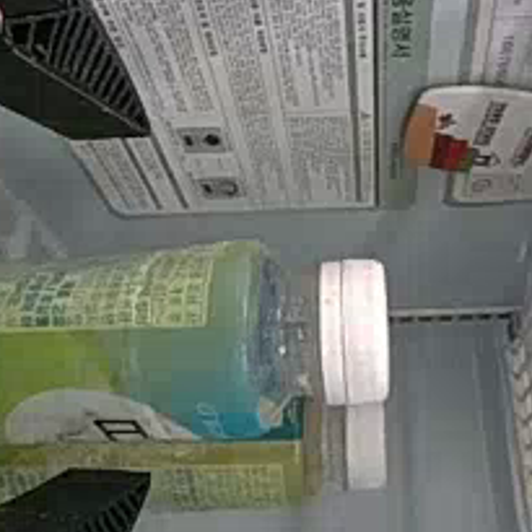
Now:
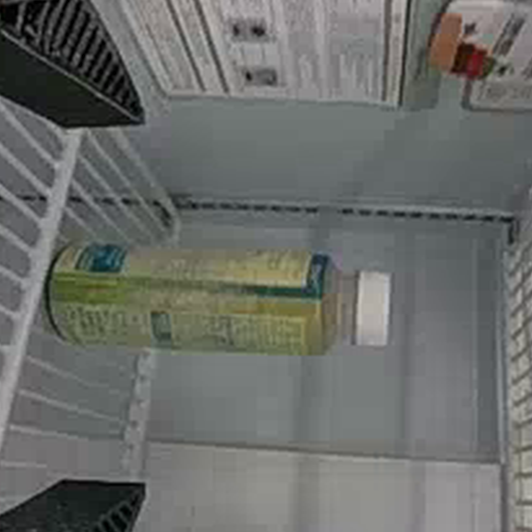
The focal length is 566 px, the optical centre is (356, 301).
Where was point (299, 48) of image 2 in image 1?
[260, 154]
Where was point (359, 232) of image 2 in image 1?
hidden
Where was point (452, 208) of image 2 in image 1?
[445, 309]
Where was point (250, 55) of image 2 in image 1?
[206, 166]
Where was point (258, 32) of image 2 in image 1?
[213, 141]
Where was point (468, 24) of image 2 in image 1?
[443, 115]
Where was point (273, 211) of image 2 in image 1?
hidden
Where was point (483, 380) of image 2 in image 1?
[501, 501]
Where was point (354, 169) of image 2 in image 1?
hidden
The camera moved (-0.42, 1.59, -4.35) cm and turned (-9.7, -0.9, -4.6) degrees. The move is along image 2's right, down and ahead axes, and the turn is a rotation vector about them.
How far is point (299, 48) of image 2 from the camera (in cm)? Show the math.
Match in image 1: (260, 154)
Lens distortion: small
Corrected for the turn = (260, 154) rotated by (9.7, 0.9, 4.6) degrees = (280, 39)
Disparity in x = 280 − 299 = -19 px
Pixels from centre = 280 − 356 = -76 px
Depth = (focal length × move right − pixels from centre × move ahead) ÷ disparity = (566 × (-0.42) − (-76) × (-4.35)) ÷ (-19) = (-237.72 − 330.6) ÷ (-19) = -568.32 ÷ (-19) = 29.9 cm
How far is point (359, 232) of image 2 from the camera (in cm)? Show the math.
Match in image 1: hidden, so can't triangulate
Depth ≈ 47.9 cm
